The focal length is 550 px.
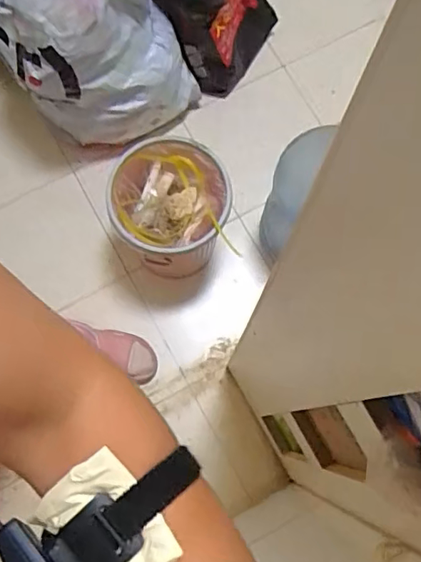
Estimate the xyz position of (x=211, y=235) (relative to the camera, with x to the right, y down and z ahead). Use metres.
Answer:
(0.001, -0.085, 1.047)

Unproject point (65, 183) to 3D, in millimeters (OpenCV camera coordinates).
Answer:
(-345, -230, 1313)

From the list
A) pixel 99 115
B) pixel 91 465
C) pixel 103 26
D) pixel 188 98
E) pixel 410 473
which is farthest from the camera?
pixel 188 98

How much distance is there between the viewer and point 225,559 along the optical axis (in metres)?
0.300

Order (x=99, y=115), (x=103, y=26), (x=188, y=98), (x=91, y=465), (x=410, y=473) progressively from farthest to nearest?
(x=188, y=98)
(x=99, y=115)
(x=103, y=26)
(x=410, y=473)
(x=91, y=465)

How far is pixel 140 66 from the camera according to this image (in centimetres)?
114.3

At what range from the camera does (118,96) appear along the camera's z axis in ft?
3.915

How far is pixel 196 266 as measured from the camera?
4.161 ft

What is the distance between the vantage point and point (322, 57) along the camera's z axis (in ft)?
4.848

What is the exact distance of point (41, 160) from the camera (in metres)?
1.291

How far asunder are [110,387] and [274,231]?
0.892 m

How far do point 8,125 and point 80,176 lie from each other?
196 mm

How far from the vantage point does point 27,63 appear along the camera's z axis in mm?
1031

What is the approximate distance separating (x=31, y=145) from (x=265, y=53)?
64.0cm

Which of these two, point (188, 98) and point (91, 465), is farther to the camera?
point (188, 98)

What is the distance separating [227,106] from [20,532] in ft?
4.496

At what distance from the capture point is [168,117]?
1.312m

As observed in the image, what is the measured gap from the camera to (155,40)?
115.9 cm

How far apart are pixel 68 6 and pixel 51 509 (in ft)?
3.257

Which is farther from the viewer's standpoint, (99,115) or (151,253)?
(99,115)

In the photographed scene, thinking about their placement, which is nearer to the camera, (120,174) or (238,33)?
(120,174)

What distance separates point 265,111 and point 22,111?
633 mm

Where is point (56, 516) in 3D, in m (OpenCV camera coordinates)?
(-0.083, 0.127, 0.286)
